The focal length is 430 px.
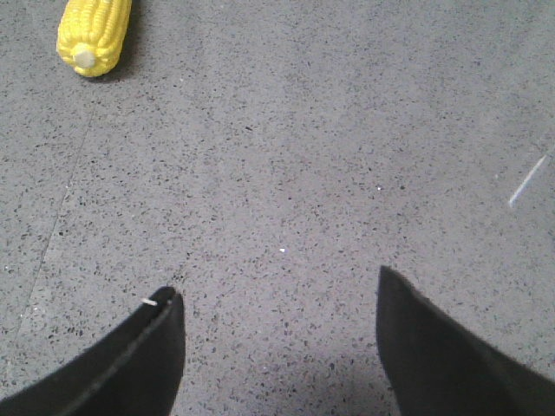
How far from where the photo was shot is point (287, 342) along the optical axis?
243mm

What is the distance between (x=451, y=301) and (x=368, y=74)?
8.43 inches

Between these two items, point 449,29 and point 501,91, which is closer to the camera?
point 501,91

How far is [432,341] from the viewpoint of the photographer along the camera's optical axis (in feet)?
0.273

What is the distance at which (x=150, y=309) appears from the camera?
97mm

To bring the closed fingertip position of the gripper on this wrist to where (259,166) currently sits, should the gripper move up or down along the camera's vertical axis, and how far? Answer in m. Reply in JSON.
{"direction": "up", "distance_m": 0.055}

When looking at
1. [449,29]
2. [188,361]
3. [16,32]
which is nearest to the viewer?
[188,361]

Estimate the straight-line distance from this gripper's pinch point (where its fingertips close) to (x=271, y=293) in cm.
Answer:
14.5

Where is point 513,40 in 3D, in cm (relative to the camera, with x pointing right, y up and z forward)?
(23.5, 15.5, 42.4)

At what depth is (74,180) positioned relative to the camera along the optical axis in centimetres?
30.2

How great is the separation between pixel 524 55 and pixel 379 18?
142mm

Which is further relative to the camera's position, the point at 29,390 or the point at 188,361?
the point at 188,361

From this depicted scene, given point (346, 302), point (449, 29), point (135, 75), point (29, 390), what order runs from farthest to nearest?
1. point (449, 29)
2. point (135, 75)
3. point (346, 302)
4. point (29, 390)

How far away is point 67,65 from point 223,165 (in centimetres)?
17.8

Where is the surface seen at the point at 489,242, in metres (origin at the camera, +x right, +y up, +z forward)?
(0.143, -0.030, 0.287)

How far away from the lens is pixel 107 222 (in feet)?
0.931

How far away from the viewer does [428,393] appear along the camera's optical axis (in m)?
0.085

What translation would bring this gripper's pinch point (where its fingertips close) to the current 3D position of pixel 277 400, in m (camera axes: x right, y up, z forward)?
(-0.001, -0.074, 0.109)

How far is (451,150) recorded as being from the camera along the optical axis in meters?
0.334

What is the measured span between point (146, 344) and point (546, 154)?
1.151ft

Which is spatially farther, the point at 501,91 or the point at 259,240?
the point at 501,91

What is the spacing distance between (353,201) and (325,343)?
103 mm

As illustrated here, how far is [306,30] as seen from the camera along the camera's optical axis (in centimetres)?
41.8

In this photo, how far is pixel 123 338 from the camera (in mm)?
86

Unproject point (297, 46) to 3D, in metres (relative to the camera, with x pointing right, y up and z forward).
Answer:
(0.022, 0.143, 0.404)

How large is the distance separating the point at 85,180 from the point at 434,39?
343mm

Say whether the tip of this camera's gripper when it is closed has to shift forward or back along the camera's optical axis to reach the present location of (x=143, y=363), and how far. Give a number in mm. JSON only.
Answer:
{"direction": "back", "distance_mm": 31}
